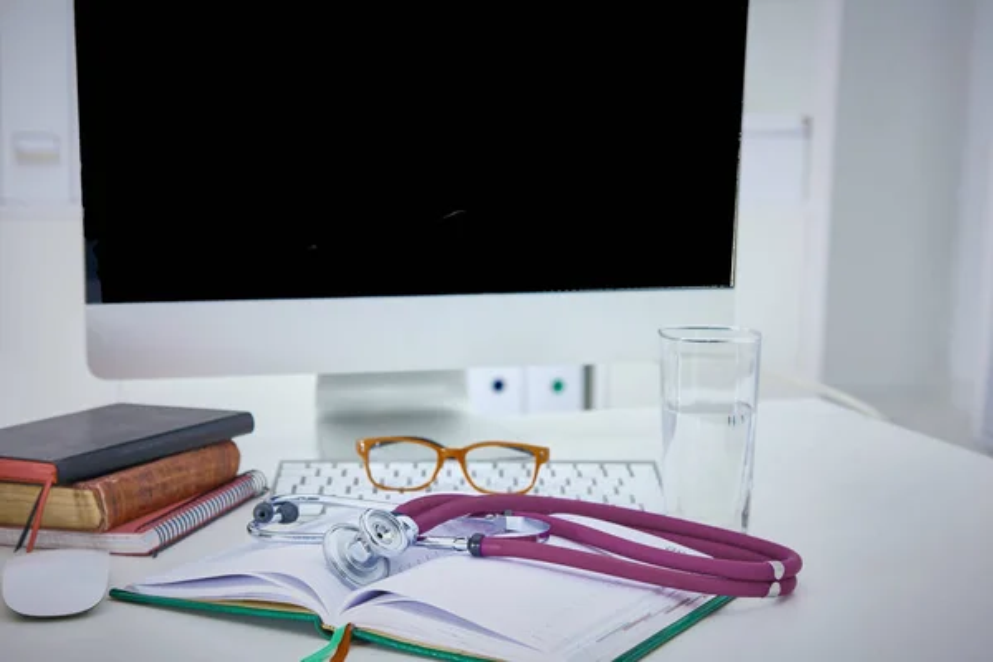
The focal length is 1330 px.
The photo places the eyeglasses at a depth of 106.7 cm.
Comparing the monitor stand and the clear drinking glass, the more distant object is the monitor stand.
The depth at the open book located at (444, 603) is 71.7 cm.
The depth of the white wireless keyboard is 96.9 cm.
